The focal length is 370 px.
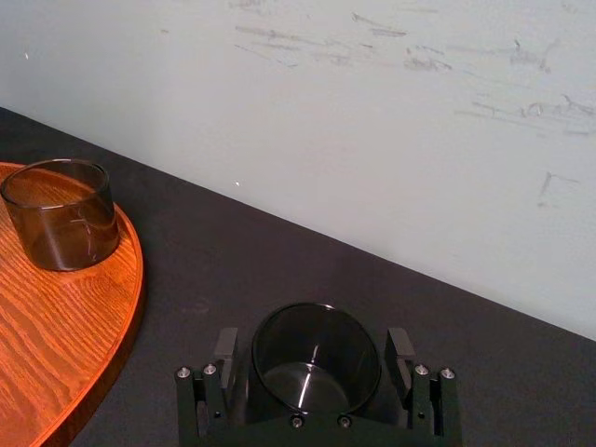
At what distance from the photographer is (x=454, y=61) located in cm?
26.1

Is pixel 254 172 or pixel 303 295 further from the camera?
pixel 254 172

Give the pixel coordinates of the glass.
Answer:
[317, 369]

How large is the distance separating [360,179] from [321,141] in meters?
0.050

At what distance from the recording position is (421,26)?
0.849ft

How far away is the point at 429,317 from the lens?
0.988ft

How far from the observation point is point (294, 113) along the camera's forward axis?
33.1cm

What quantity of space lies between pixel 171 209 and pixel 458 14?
294mm

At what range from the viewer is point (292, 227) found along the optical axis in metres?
0.375

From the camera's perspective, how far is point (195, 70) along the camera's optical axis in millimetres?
351

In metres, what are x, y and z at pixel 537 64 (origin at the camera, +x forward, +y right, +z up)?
(0.242, 0.159, 0.110)

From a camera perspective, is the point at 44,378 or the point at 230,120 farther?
the point at 230,120

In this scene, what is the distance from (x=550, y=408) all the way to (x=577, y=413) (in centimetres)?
1.9

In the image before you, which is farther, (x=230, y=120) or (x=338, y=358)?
(x=230, y=120)

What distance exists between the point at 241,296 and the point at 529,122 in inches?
9.78

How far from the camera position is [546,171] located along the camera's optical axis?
0.891 feet

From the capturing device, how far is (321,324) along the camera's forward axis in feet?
0.725

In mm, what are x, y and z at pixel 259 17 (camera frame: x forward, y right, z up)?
(302, -34, 176)
